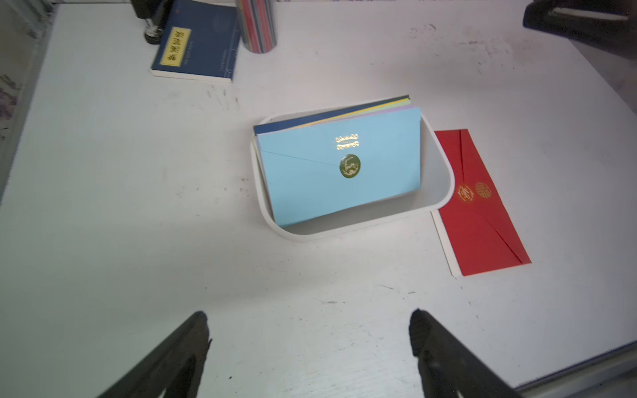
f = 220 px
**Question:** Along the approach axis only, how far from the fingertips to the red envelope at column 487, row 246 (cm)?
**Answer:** 19.2 cm.

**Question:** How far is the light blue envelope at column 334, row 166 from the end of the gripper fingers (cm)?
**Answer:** 20.4 cm.

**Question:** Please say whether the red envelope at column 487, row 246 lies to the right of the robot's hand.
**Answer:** Yes.

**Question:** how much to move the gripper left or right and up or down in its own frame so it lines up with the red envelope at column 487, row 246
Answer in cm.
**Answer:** Right by 24.8 cm / down by 11.7 cm.

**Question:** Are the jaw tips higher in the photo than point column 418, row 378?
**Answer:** Yes.

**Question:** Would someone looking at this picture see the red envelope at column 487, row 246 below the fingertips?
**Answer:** No.

